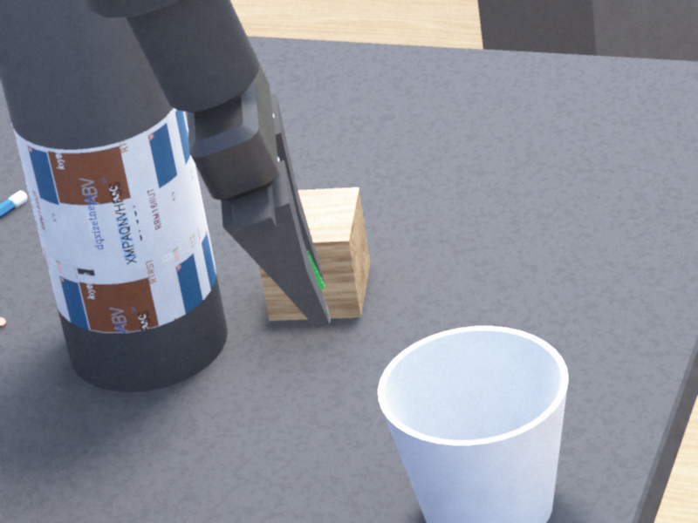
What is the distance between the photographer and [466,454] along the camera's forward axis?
1.09 meters

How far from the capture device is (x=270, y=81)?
5.031 ft

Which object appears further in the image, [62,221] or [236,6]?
[236,6]

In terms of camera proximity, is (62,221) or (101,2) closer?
(101,2)

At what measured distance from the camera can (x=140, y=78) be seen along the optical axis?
1.19 meters

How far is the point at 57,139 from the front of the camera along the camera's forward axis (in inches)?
46.99

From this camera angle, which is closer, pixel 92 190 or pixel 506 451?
pixel 506 451

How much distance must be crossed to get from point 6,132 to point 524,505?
53.5 cm

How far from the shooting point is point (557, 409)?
110.6 centimetres

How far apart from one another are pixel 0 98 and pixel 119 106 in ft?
1.29

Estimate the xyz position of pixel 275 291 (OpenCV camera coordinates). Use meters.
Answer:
(-0.040, 0.016, 1.307)

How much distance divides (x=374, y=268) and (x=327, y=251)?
0.07 metres

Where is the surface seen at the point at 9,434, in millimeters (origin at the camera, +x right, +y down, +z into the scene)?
(-180, 92, 1266)

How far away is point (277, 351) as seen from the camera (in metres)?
1.29

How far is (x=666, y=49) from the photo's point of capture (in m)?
2.80

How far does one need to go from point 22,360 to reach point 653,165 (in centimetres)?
38.2

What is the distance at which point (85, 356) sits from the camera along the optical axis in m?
1.28
